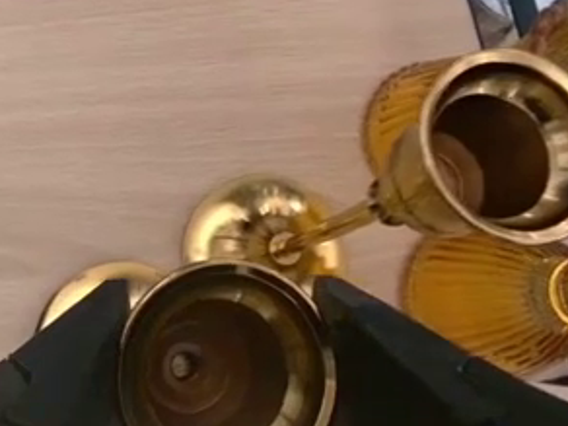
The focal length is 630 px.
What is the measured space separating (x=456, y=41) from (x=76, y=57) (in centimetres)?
17.1

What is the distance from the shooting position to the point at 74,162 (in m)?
0.24

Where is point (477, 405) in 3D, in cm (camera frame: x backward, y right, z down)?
(-7.0, 1.9, 2.0)

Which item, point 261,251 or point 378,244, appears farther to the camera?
point 378,244

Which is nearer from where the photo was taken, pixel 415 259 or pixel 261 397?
pixel 261 397

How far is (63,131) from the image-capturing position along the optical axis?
0.24 m

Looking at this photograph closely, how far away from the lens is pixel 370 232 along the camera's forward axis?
0.907 ft

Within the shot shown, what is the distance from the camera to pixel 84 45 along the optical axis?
0.830ft

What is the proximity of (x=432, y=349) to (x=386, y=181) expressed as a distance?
5.5 cm

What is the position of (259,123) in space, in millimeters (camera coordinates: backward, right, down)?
(-270, -11, -38)

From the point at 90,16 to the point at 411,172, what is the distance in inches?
7.46

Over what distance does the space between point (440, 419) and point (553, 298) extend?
168mm

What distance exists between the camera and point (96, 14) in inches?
10.12

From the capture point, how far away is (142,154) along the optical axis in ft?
0.83

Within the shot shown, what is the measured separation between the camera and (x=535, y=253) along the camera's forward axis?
245mm

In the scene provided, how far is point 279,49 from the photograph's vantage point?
0.28 meters

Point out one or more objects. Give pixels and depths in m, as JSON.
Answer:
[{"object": "shiny gold thin-stemmed holder", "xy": [224, 372], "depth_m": 0.098}]

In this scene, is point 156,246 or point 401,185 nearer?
point 401,185
